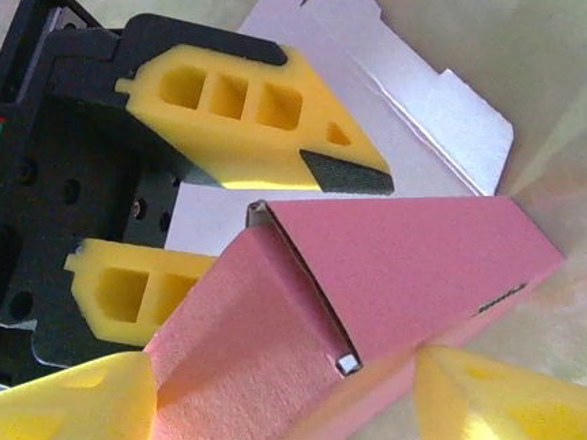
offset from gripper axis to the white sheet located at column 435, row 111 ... 59 mm right and 6 mm up
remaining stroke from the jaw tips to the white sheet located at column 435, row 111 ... 124 mm
